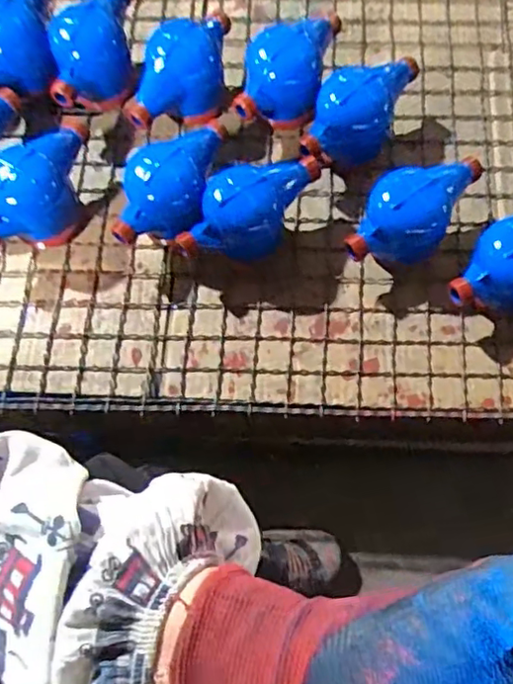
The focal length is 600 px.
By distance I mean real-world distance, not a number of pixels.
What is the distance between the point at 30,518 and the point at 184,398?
1.155 feet

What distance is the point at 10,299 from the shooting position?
2.119 ft

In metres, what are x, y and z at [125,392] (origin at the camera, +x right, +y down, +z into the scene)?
(-0.132, 0.052, 0.607)

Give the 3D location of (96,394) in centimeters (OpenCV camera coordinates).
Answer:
(-16.0, 5.4, 60.8)

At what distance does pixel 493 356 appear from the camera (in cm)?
60.1

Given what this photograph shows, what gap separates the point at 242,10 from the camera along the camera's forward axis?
2.557ft

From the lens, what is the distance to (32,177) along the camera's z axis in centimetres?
60.1

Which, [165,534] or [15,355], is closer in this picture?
[165,534]

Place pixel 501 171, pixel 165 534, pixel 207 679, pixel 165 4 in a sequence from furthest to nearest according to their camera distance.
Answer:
pixel 165 4, pixel 501 171, pixel 165 534, pixel 207 679

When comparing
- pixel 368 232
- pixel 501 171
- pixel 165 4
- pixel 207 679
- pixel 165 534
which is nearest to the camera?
pixel 207 679

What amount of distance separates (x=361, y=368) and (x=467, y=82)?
386 millimetres

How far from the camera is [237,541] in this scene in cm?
27.1

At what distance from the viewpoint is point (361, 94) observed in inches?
24.33

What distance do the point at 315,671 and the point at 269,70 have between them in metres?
0.60

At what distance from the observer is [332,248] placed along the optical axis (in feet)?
2.13

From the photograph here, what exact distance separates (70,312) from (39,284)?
0.05 m

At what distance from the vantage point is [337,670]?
0.593 ft

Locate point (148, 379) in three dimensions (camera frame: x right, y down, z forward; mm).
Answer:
(-108, 38, 612)

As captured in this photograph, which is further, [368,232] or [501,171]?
[501,171]

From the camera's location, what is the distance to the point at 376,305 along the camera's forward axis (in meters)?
0.63

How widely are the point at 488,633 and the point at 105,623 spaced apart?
13.8 centimetres

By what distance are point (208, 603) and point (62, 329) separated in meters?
0.47

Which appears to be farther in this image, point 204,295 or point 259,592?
point 204,295
